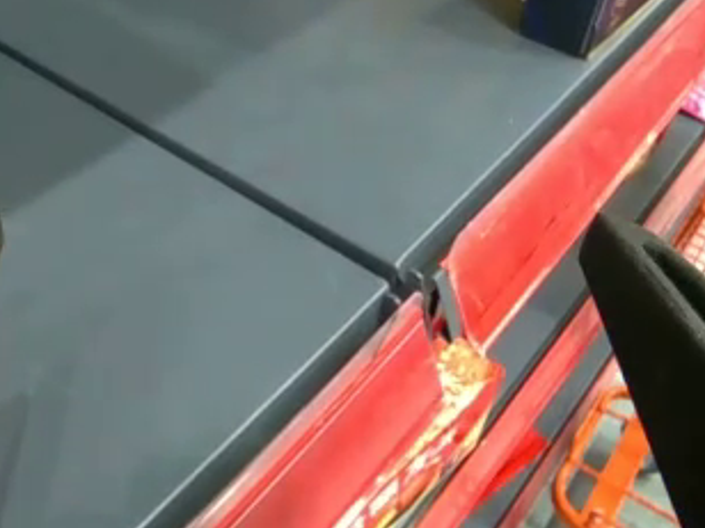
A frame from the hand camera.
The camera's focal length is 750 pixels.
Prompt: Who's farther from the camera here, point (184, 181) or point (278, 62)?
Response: point (278, 62)

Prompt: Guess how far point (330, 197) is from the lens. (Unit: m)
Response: 0.273

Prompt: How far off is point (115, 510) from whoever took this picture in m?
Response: 0.184

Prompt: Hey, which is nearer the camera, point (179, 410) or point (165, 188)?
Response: point (179, 410)

